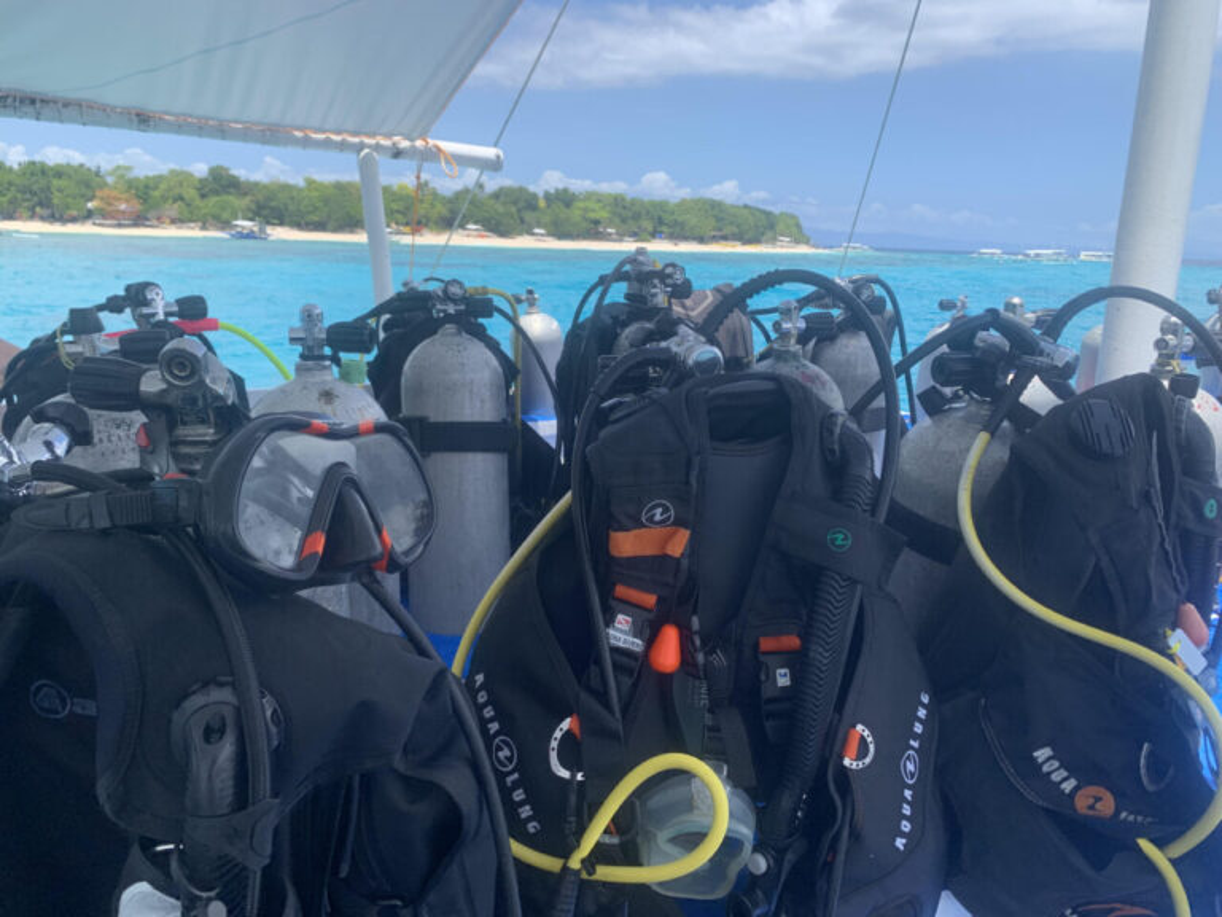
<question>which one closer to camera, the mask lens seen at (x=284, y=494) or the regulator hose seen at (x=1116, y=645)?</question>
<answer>the mask lens</answer>
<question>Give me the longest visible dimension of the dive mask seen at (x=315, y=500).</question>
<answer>about 162mm</answer>
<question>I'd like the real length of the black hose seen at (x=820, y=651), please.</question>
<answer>about 437mm</answer>
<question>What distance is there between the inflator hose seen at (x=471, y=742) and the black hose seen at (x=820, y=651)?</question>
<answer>about 394mm</answer>
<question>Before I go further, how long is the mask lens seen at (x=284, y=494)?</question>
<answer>about 90mm</answer>
